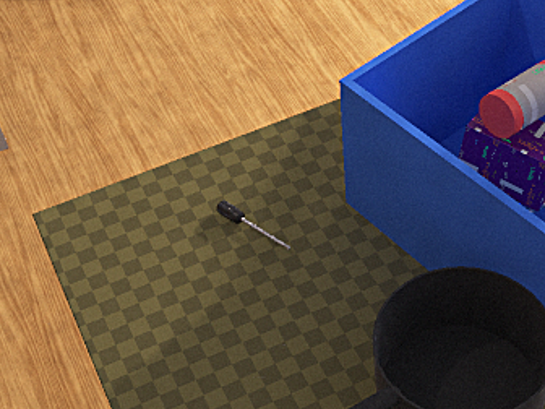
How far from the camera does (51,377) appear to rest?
2.198 metres

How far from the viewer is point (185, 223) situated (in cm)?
139.6

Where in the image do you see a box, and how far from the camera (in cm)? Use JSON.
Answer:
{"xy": [519, 159], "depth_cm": 123.9}

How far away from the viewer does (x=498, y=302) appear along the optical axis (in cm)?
118.4

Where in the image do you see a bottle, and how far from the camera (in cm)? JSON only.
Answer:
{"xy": [531, 94], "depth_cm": 121.8}

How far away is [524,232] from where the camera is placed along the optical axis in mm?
1079

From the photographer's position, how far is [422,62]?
1301 millimetres

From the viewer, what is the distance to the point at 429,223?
1237 millimetres

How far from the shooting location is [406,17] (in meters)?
2.866

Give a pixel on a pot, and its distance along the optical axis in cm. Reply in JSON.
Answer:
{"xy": [451, 370], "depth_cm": 120.1}

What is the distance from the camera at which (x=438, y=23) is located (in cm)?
127.9
